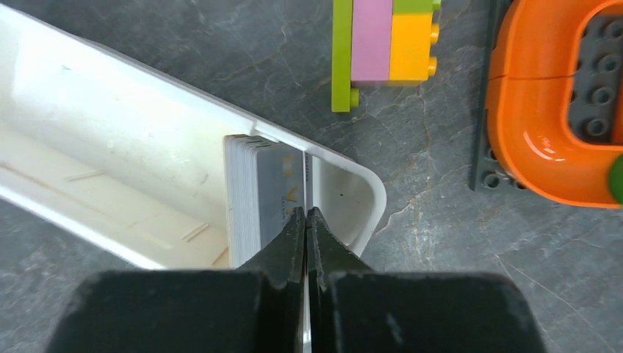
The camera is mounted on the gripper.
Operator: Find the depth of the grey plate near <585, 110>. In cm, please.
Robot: approximately 17 centimeters
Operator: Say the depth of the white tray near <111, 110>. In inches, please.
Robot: approximately 9 inches
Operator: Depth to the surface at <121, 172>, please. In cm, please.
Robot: approximately 22 centimeters
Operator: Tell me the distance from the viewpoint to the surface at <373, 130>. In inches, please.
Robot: approximately 8 inches
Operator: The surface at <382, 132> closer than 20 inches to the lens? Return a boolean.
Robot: true
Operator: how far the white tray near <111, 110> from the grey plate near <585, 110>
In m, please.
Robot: approximately 0.29 meters
